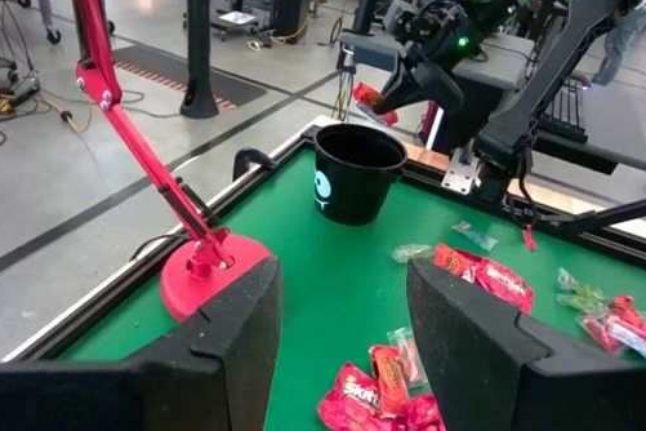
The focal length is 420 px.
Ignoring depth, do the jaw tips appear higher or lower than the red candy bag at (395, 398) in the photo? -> higher
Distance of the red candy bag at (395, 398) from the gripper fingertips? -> 35.9 cm
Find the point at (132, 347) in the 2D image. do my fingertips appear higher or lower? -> higher
